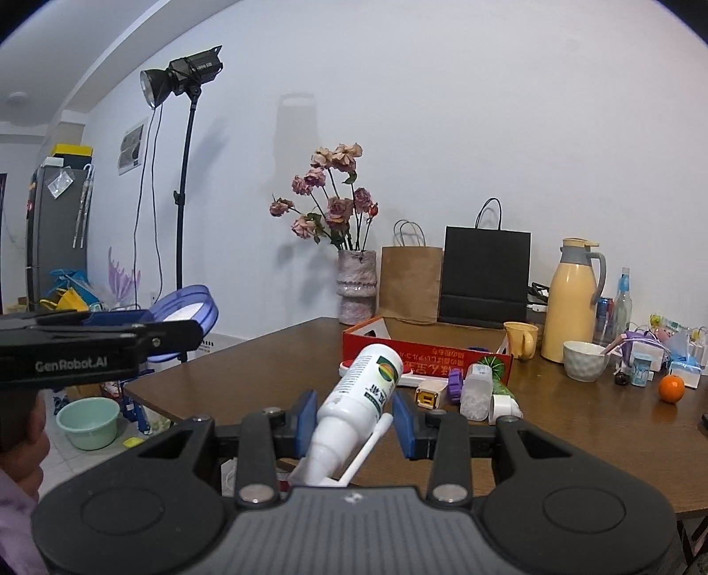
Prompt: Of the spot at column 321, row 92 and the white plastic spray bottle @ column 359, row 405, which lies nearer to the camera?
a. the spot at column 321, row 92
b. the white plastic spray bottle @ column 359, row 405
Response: b

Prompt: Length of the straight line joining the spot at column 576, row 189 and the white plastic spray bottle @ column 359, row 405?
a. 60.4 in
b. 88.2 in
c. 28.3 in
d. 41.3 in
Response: d

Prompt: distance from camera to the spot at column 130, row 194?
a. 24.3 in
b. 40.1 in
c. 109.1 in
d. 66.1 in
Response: d

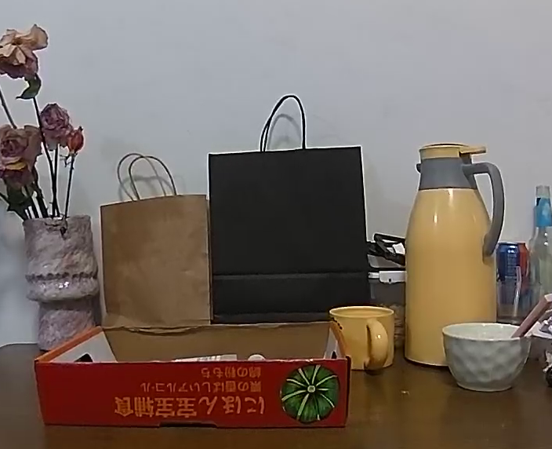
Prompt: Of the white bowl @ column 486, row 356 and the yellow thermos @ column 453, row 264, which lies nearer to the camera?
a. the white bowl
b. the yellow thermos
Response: a

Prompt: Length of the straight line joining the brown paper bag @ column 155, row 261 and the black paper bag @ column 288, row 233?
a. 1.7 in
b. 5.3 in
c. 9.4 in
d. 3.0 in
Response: c

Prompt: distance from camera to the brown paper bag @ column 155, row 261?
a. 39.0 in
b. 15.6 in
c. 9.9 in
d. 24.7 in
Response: a

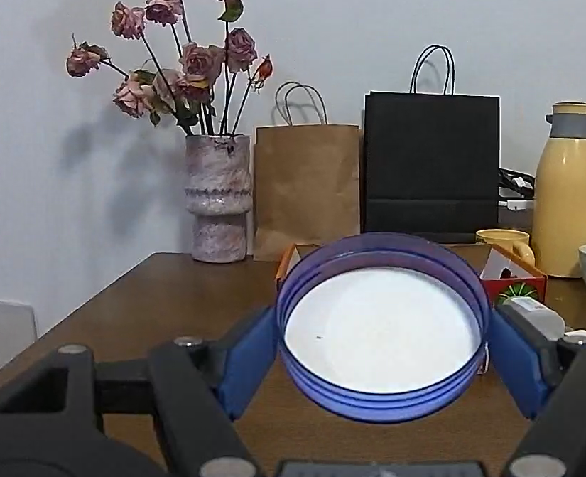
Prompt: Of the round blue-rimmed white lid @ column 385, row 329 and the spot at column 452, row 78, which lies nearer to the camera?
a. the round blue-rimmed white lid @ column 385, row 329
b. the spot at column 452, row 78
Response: a

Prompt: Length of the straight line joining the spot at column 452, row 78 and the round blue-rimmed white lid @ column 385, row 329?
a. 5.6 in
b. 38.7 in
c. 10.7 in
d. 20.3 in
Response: b

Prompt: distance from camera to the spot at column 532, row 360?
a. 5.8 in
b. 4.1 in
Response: b

